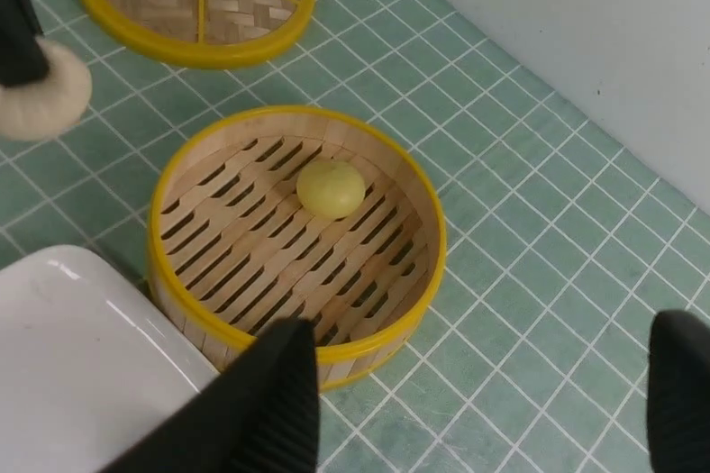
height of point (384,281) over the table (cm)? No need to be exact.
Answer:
Its height is 3 cm.
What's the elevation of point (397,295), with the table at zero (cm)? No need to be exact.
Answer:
It's 4 cm up.
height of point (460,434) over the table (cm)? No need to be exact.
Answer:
It's 0 cm up.
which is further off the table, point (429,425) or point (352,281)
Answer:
It's point (352,281).
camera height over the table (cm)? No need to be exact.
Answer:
It's 59 cm up.
